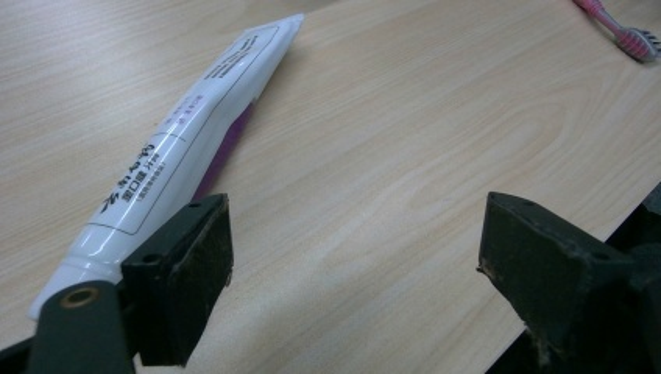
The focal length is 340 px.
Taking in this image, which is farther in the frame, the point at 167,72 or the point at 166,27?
the point at 166,27

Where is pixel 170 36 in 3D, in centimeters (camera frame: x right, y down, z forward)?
(-10.8, -10.2, 22.6)

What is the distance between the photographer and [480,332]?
0.129 metres

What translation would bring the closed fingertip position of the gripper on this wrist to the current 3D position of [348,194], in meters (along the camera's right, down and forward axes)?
(-0.001, -0.004, 0.048)

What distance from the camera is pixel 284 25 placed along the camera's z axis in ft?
0.646

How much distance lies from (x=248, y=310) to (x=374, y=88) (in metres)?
0.144

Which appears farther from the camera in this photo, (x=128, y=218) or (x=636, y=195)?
(x=636, y=195)

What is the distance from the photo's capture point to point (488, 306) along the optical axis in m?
0.135

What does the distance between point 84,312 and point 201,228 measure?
0.028 metres

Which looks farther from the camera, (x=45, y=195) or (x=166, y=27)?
(x=166, y=27)

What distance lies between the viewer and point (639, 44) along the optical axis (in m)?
0.228

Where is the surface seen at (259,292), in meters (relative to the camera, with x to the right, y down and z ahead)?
(-0.028, 0.042, 0.134)

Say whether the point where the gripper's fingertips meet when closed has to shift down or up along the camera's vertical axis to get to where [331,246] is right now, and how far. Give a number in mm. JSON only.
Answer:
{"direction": "down", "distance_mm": 18}

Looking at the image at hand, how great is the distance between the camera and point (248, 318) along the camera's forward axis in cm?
12.8

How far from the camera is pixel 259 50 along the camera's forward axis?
18.3cm

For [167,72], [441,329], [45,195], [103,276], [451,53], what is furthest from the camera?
[451,53]

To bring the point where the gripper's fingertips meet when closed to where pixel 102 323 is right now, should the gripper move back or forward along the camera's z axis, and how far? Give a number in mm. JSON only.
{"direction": "back", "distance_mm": 60}

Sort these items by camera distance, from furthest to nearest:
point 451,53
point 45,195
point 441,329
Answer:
1. point 451,53
2. point 45,195
3. point 441,329

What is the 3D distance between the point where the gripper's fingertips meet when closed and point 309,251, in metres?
0.041

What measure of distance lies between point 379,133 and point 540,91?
11.3 centimetres

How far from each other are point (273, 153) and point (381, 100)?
0.073 metres

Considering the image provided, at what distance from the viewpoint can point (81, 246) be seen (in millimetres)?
111

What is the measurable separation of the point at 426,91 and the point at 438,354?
0.483 ft

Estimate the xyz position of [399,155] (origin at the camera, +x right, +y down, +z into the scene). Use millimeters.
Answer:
(36, -17, 177)

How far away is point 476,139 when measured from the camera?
7.31 inches

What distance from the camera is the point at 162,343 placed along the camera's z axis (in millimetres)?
64

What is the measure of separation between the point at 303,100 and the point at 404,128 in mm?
60
